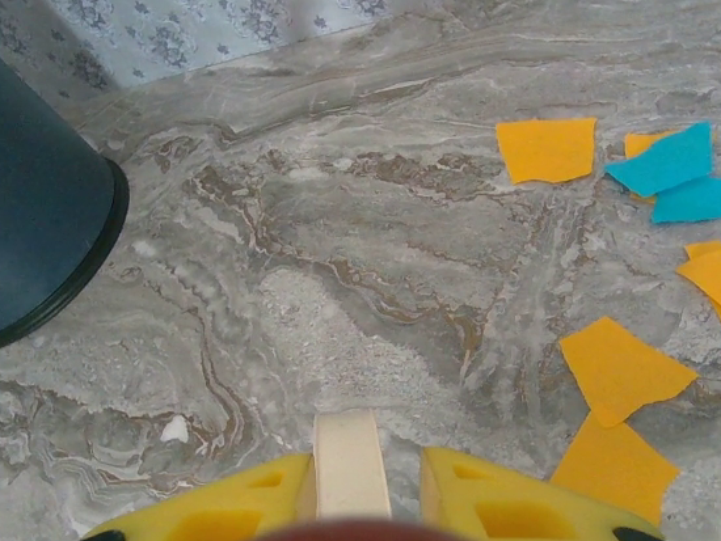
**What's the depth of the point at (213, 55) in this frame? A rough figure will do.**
57 centimetres

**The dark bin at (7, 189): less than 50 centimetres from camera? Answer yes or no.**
yes

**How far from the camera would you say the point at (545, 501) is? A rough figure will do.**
7 centimetres

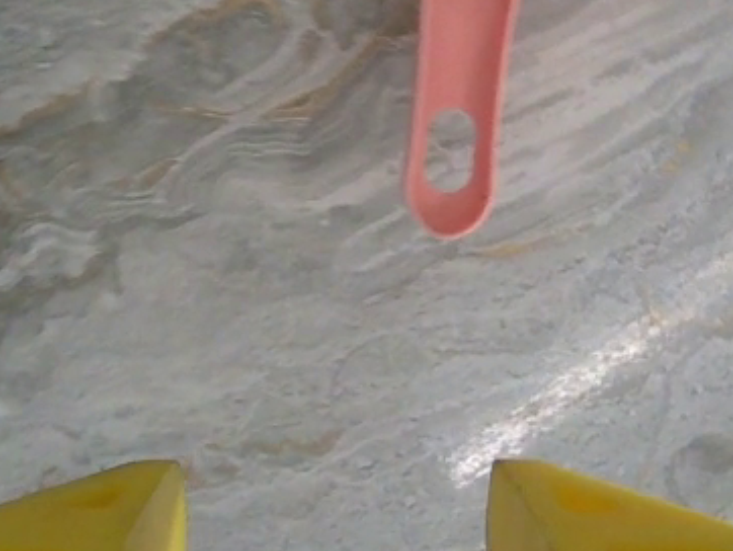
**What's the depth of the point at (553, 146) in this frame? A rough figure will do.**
25 centimetres

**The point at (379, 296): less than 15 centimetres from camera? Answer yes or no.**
no

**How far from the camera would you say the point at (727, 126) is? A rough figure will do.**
25 centimetres

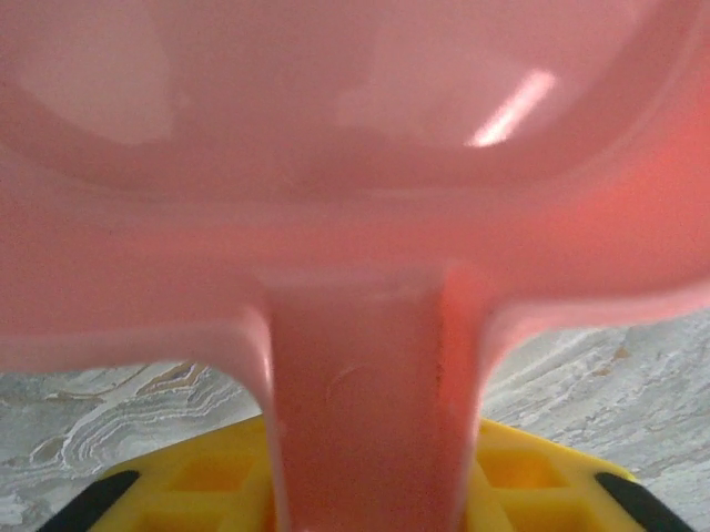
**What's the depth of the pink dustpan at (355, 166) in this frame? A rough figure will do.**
8 centimetres

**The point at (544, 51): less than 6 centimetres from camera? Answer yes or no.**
no

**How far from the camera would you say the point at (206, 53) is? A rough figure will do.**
7 centimetres

